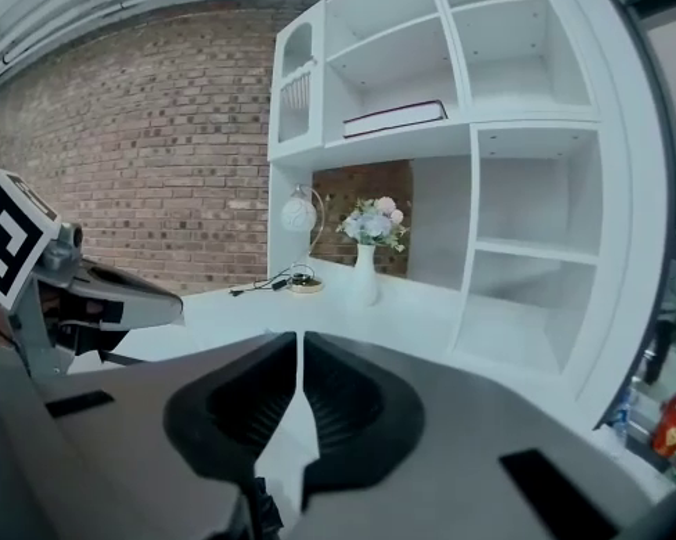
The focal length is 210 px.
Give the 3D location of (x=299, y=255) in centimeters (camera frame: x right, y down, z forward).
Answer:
(-17.8, -6.6, 97.1)

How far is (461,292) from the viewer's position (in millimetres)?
433

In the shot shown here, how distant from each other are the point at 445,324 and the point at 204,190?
3.892 ft

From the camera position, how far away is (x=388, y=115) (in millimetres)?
432

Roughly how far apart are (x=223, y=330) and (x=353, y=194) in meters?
0.92

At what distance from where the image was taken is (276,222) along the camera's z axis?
820 mm

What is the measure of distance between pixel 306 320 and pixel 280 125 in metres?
0.70

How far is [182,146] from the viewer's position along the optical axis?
78.8 cm

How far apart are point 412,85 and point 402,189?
2.105ft

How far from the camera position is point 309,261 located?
1003mm

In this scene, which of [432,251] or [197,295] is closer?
[197,295]

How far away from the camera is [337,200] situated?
1.09 meters

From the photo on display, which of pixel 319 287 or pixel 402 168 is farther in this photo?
pixel 402 168

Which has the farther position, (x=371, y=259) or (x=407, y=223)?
(x=407, y=223)

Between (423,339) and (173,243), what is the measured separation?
1.21 metres

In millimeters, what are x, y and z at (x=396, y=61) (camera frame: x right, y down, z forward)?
(221, -656, 476)

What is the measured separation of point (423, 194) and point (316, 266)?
72.7cm

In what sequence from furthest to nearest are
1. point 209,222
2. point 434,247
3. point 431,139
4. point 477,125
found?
point 434,247
point 209,222
point 431,139
point 477,125

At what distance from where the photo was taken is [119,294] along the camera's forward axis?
0.372 feet

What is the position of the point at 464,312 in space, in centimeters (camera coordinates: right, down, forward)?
(27.9, 9.8, 44.2)

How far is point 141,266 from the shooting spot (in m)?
0.90

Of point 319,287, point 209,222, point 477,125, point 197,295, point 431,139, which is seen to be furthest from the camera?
point 209,222

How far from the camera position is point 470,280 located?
1.377 feet
